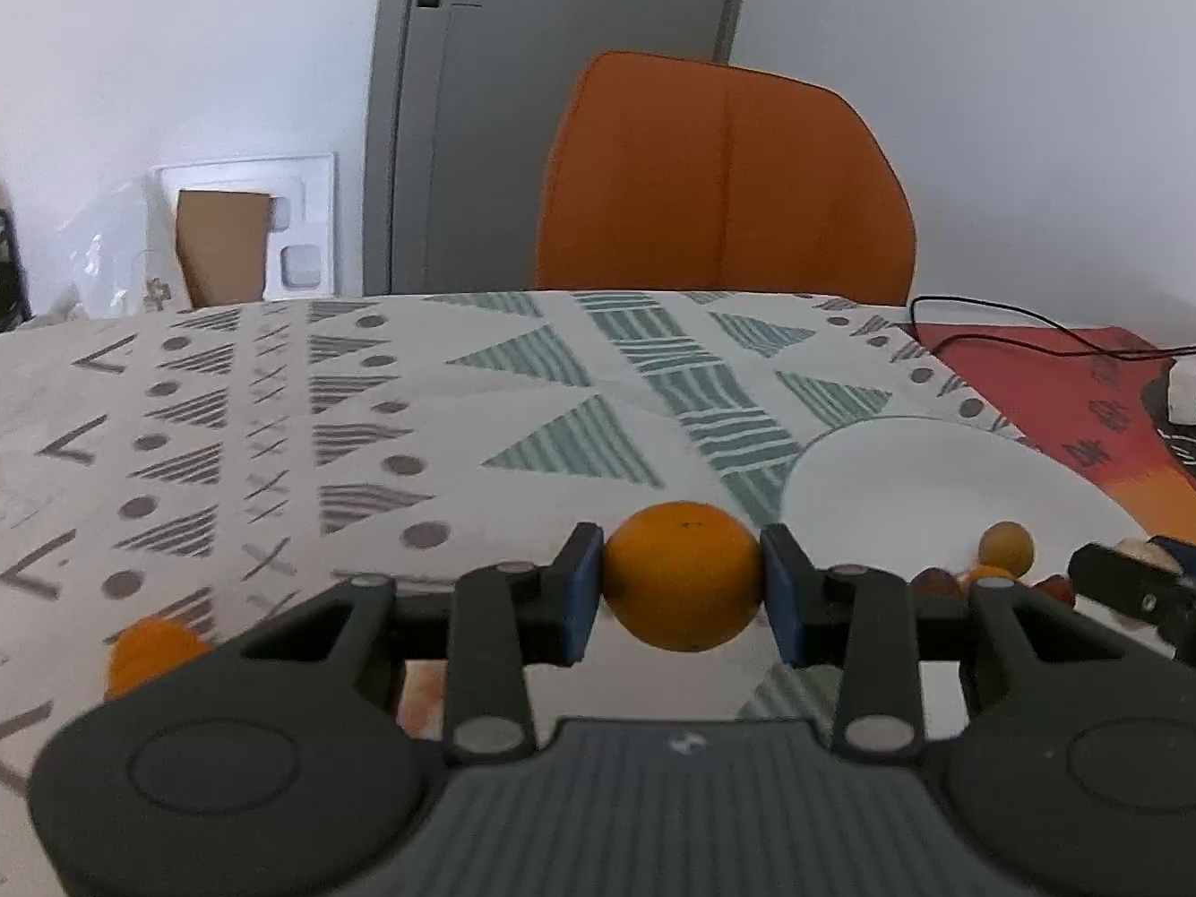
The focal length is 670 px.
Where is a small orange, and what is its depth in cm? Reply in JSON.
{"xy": [679, 569], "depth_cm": 12.5}
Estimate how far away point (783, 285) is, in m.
0.804
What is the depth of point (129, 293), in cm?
105.0
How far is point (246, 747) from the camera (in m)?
0.049
